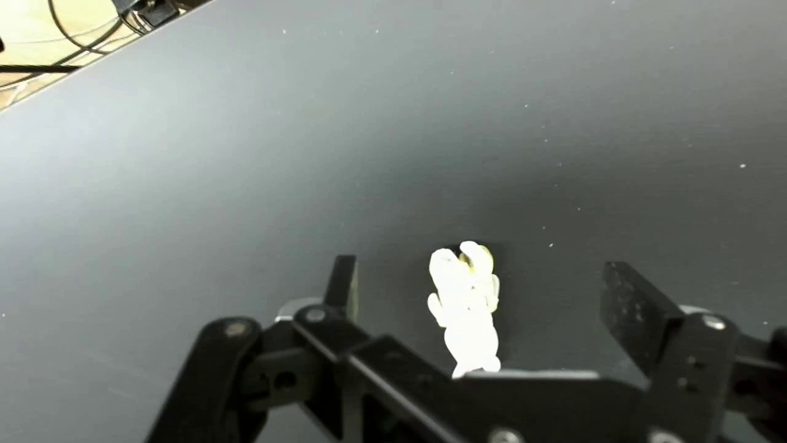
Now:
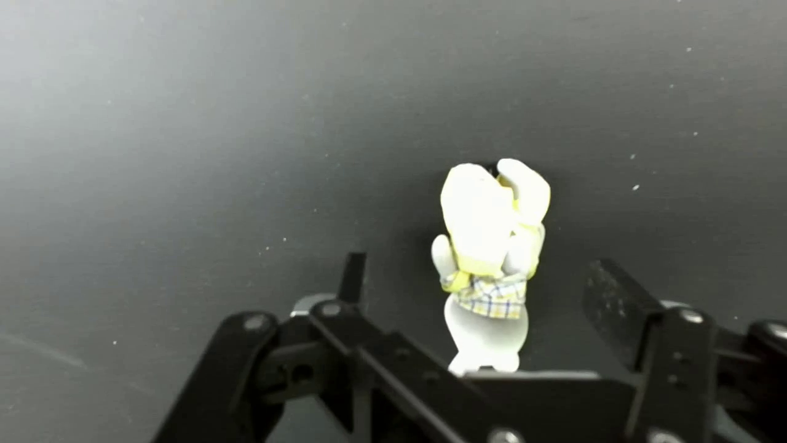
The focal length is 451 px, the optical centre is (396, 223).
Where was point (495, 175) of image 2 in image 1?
[458, 254]
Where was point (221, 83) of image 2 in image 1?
[292, 222]
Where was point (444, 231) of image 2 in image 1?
[434, 290]
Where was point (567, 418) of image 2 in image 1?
on the gripper
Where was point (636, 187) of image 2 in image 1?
[551, 245]
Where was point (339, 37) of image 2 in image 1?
[356, 188]
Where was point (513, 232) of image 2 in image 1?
[473, 287]
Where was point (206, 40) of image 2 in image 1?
[282, 200]
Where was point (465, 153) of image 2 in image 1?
[441, 240]
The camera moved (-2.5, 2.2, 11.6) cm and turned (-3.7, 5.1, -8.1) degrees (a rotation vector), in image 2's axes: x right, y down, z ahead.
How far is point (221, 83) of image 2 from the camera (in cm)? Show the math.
Same point in image 1: (292, 222)
Lens distortion: small
With the camera's turn undone = (292, 222) rotated by (3.7, -5.1, 8.1) degrees = (252, 175)
Parallax in y = 175 - 83 = 92 px
Pixels from centre = 175 - 223 = -48 px
Depth = (focal length × move down - pixels from centre × move ahead) / parallax = (451 × 2.2 - (-48) × 11.6) / 92 = (992.2 - (-556.8)) / 92 = 1549 / 92 = 16.8 cm
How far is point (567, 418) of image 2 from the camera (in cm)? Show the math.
Same point in image 1: it moves with the camera, so can't triangulate
Estimated depth ≈ 8.5 cm
